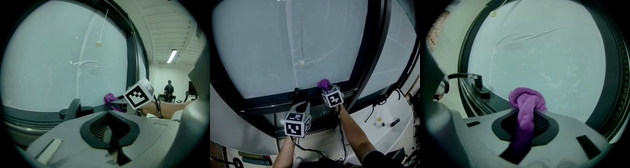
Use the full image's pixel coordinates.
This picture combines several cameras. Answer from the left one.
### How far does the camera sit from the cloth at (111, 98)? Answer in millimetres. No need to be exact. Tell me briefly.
Close to 247 millimetres.

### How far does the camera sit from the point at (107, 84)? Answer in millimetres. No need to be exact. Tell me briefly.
Close to 274 millimetres.

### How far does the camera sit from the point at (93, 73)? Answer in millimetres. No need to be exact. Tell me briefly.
Close to 215 millimetres.

